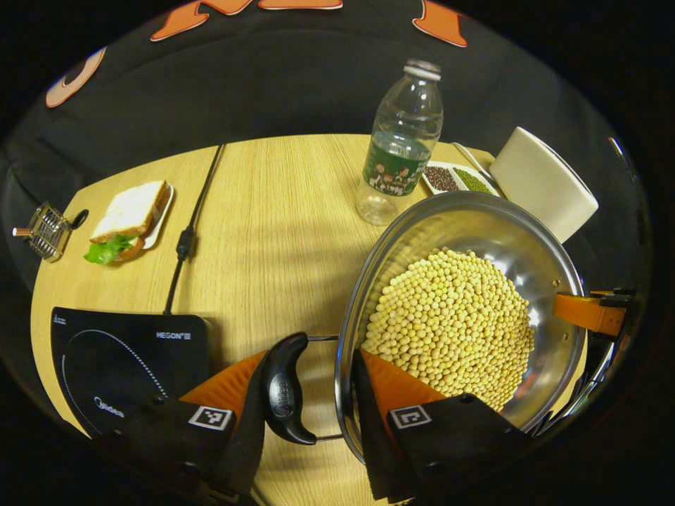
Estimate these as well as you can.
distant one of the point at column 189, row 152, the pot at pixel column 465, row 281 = the point at column 189, row 152
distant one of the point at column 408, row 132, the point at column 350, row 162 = the point at column 350, row 162
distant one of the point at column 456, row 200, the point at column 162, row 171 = the point at column 162, row 171
